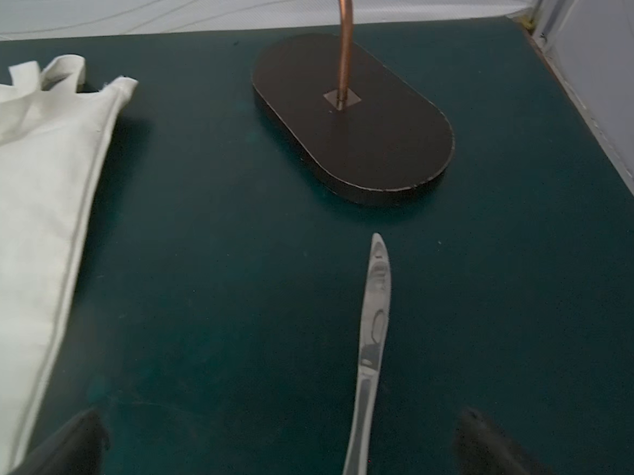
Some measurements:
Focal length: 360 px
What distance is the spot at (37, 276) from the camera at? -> About 23 cm.
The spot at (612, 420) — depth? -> About 23 cm.
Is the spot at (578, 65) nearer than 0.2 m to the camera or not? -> No.
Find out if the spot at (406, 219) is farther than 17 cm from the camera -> Yes.
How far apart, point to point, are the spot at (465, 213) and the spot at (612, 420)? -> About 14 cm.
